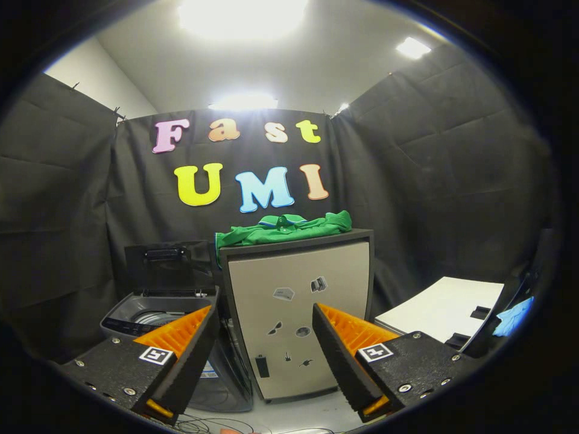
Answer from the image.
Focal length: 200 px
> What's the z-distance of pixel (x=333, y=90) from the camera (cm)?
208.8 cm
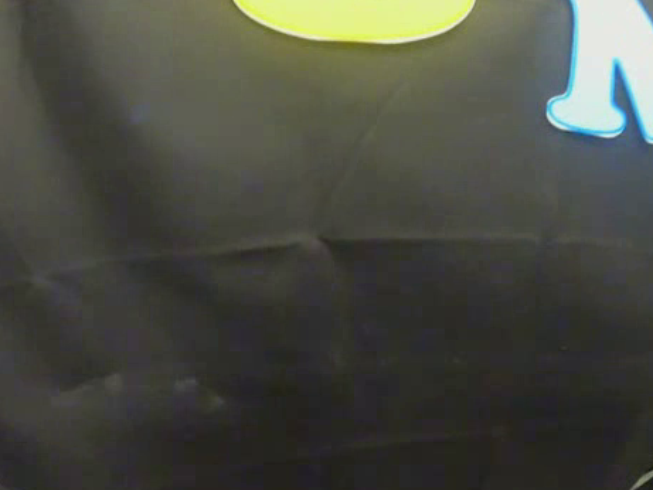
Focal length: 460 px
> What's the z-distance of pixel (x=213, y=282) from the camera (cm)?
54.8 cm
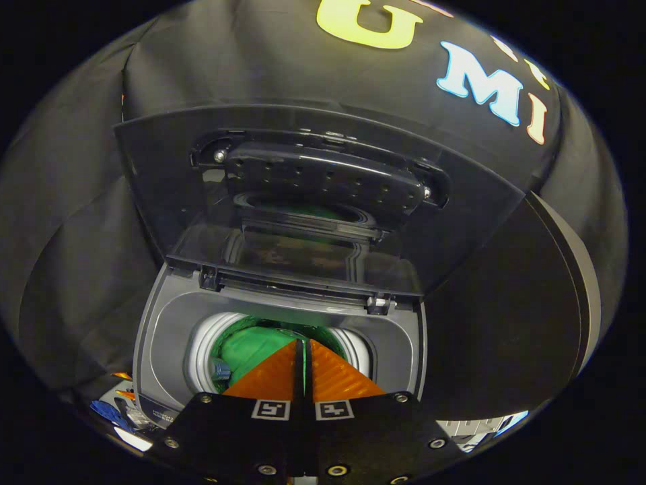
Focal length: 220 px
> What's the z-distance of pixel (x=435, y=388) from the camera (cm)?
22.8 cm
